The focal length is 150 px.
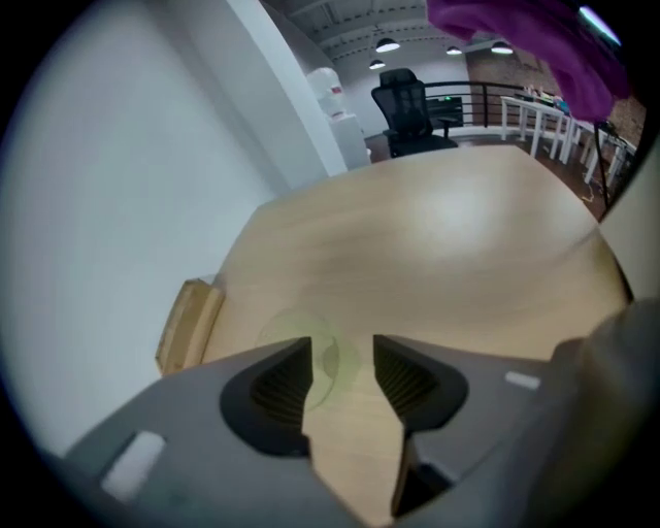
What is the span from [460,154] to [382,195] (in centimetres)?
27.8

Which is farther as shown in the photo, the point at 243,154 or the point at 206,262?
the point at 243,154

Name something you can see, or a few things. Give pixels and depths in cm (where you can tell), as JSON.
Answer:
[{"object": "mug", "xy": [329, 359], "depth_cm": 16.7}, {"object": "block", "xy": [188, 325]}]

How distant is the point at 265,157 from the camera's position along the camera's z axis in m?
0.636

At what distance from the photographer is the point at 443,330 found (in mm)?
139

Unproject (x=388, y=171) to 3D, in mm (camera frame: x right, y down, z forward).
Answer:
(130, -230, 361)

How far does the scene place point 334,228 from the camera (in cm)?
30.2

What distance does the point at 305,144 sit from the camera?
0.611 metres

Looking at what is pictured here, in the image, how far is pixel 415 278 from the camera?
185 mm

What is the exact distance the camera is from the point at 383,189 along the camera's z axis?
0.321 metres

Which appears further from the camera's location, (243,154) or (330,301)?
(243,154)

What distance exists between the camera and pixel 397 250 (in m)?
0.220

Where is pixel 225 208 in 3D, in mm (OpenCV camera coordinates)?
(-388, -178, 453)

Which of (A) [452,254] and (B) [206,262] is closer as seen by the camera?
(A) [452,254]

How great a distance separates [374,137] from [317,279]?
3.418 metres

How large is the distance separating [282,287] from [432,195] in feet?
1.070

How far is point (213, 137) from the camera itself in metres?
0.384

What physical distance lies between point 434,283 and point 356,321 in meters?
0.107
